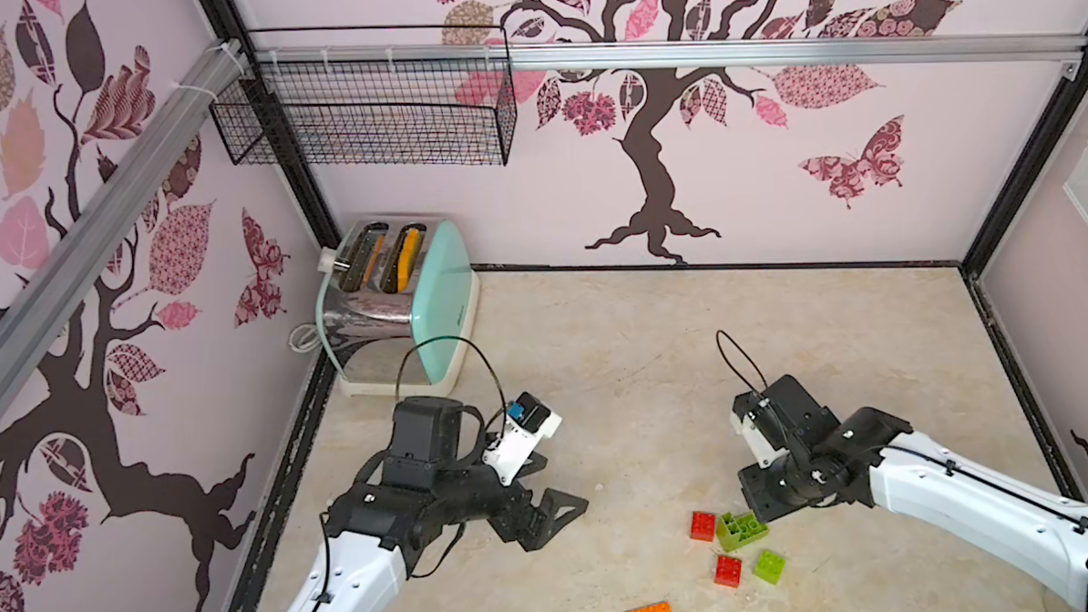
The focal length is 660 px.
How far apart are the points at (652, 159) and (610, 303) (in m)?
0.263
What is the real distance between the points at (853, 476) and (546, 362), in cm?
61.7
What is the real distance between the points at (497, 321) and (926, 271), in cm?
79.4
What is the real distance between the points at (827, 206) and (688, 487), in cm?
57.8
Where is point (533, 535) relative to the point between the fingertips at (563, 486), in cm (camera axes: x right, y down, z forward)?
-2.2, 2.8, -9.4
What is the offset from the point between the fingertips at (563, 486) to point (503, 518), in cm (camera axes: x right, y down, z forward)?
-5.5, 1.4, -8.4
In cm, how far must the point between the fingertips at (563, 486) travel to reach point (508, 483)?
10.6
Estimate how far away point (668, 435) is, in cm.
102.1
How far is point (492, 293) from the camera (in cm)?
119.9
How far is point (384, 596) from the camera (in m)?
0.532
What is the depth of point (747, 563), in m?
0.887
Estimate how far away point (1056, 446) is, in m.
1.048
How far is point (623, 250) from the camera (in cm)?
124.6
